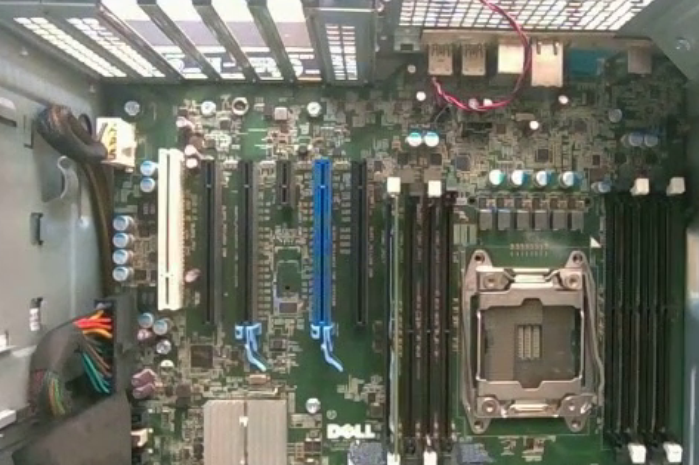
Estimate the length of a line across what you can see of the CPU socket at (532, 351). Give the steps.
True span ~ 8.3 cm
Opposite edges: (532, 269), (532, 417)
Span in pixels = 417 - 269 = 148 px
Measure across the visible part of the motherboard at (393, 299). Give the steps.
True span ~ 30.6 cm
Opposite edges: (141, 308), (681, 289)
Span in pixels = sqrt((681 - 141)**2 + (308 - 289)**2) = 540 px
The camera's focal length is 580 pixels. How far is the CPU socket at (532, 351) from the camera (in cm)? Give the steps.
Distance = focal length * true span / span in pixels = 580 * 8.3 / 148 = 32.5 cm
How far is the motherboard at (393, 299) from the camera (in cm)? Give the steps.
Distance = focal length * true span / span in pixels = 580 * 30.6 / 540 = 32.9 cm
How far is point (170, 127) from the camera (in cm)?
32.3
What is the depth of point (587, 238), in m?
0.333
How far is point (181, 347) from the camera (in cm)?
32.4
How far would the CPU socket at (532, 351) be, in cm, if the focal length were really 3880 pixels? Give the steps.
Distance = focal length * true span / span in pixels = 3880 * 8.3 / 148 = 217.6 cm
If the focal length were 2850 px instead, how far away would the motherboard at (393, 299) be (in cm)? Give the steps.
Distance = focal length * true span / span in pixels = 2850 * 30.6 / 540 = 161.5 cm
